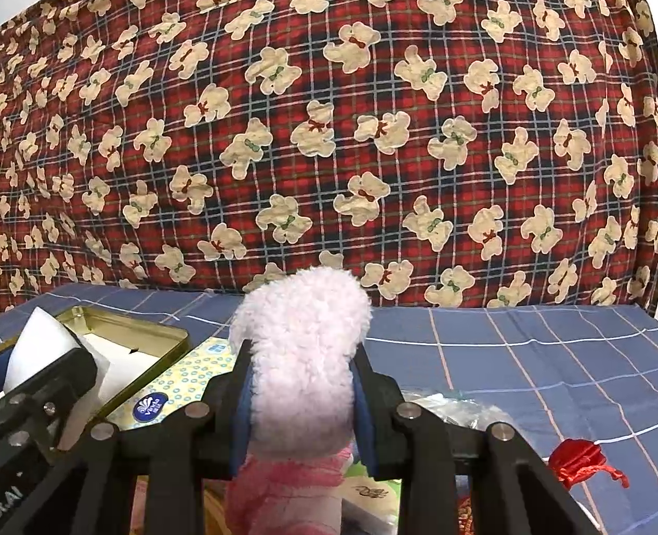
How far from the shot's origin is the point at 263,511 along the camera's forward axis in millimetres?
103

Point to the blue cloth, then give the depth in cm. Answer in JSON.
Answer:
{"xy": [556, 366], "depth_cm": 28.0}

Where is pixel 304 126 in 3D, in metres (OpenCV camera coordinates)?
(-0.029, -0.183, 0.386)

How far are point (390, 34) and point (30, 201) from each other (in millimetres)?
841

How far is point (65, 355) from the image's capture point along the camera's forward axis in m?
0.093

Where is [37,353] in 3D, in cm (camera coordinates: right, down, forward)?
(-13.1, 4.0, 9.6)

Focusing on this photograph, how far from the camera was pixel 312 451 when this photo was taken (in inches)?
3.51

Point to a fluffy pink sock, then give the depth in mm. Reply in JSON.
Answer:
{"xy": [304, 366], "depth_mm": 96}

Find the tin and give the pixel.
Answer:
(171, 340)

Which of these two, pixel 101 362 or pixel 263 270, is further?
pixel 263 270

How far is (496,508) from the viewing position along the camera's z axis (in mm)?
48

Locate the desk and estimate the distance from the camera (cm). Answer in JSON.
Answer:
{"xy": [530, 356], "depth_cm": 30.7}

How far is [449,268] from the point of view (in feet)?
1.452

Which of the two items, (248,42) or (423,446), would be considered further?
(248,42)

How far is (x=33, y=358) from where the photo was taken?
0.094 metres

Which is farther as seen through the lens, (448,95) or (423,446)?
(448,95)

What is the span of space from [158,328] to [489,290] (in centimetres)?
44.5

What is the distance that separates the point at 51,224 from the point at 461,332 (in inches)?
32.37

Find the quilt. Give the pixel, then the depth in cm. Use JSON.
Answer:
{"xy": [322, 117], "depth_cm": 38.1}

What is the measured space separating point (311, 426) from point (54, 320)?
13.0cm

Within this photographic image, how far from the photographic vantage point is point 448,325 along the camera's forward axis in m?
0.396

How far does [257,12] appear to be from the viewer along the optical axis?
345mm

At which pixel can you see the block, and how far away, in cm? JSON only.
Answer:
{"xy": [36, 340], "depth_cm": 10.1}
